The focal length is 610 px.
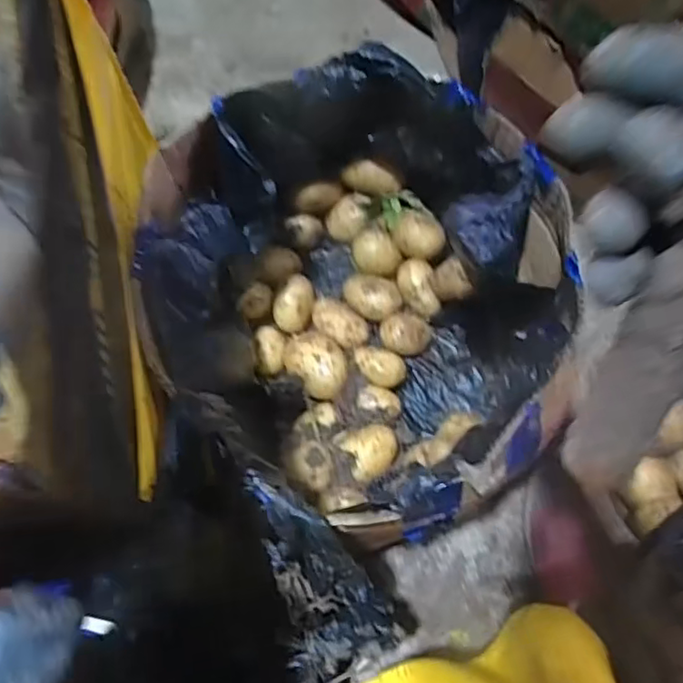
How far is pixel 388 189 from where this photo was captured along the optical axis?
0.779m

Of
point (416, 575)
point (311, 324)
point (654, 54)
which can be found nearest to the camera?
point (654, 54)

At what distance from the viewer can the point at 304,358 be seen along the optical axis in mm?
728

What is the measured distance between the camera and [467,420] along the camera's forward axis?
65.0 cm

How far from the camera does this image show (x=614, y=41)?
19.3 cm

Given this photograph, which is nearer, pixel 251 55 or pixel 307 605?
pixel 307 605

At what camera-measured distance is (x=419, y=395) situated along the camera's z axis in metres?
0.771

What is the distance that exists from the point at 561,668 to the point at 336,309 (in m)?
0.487

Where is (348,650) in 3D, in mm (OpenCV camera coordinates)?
(6, 279, 547)

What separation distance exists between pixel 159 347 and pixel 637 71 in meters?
0.441

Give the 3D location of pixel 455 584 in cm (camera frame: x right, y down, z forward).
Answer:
(13.3, 28.3, 70.4)

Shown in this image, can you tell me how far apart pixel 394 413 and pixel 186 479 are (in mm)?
308

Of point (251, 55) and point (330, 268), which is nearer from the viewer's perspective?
point (330, 268)

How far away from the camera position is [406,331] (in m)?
0.752

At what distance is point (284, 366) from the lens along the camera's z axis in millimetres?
773

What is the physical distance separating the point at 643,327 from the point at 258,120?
0.554m

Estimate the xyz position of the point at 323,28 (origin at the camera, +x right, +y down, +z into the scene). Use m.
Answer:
(-0.031, -0.549, 1.062)

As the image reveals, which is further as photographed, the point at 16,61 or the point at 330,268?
the point at 330,268

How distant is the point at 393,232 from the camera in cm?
79.2

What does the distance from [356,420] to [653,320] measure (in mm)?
547

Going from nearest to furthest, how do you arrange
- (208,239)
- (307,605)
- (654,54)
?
(654,54)
(307,605)
(208,239)

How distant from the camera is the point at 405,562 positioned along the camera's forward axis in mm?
716

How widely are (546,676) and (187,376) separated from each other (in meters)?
0.364
